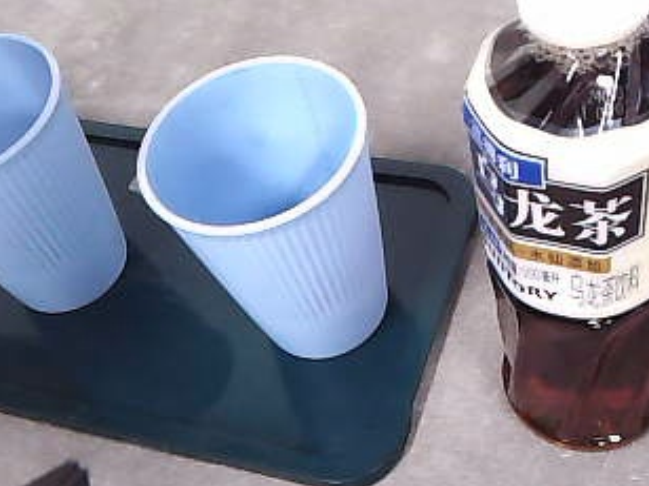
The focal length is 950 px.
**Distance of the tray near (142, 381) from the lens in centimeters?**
The depth is 41.4 cm.

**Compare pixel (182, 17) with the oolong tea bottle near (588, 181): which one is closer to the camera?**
The oolong tea bottle near (588, 181) is closer.

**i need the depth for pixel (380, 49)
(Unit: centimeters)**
The depth is 50.7 cm.

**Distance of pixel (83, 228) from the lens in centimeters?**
Maybe 41.3 cm.

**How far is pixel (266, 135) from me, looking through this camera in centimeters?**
That's 38.1 cm.

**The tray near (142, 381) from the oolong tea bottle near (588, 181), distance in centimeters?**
Best guess: 24.6 cm.

